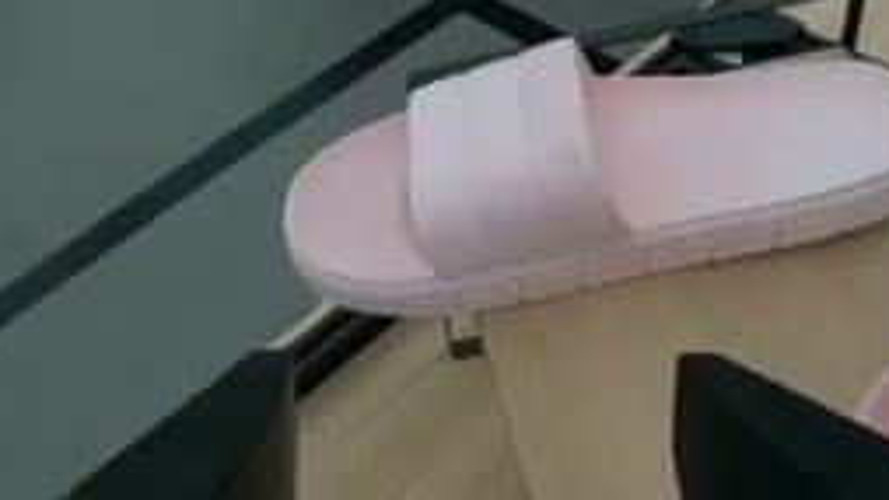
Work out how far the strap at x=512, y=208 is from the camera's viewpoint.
Estimated at 400 mm.

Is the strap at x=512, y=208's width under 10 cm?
Yes

